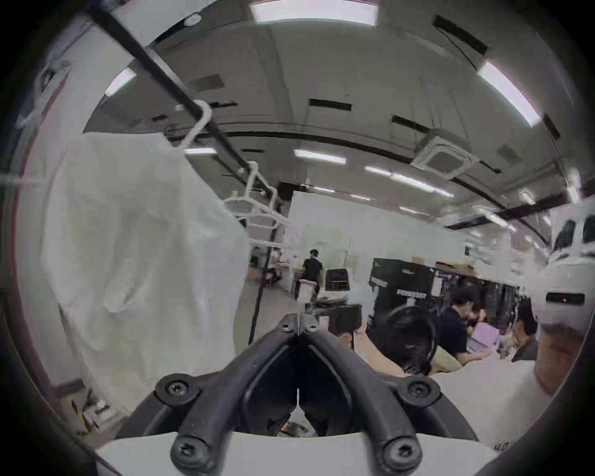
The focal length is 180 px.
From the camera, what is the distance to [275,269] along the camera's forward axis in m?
4.66

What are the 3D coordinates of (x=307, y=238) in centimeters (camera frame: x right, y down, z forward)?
(28.2, -0.6, 486.8)

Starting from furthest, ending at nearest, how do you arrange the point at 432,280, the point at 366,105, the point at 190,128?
1. the point at 190,128
2. the point at 366,105
3. the point at 432,280

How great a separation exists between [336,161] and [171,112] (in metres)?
5.06

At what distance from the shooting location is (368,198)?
17.126 feet

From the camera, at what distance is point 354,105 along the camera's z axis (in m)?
3.50

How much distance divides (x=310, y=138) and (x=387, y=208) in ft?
10.68

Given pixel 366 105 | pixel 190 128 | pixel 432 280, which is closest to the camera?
pixel 432 280

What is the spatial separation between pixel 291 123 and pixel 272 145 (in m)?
0.91

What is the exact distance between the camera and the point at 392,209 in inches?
200.91

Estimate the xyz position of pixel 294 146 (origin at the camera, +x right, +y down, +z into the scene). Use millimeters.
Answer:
(-85, -2518, 4395)

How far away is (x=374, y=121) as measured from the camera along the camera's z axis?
3.68m

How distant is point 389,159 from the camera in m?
3.62

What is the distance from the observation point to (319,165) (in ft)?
15.69

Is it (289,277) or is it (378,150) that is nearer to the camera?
(378,150)

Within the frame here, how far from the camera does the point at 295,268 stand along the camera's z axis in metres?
4.61

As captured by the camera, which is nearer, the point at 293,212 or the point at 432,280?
the point at 432,280

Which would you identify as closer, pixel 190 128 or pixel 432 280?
pixel 432 280

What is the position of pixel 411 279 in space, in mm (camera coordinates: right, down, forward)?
(1534, 550, 2025)

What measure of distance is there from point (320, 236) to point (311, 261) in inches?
37.87

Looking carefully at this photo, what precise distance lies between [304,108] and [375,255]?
175.85 inches

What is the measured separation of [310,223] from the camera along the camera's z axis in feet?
16.41

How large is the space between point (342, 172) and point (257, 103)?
9.955 feet
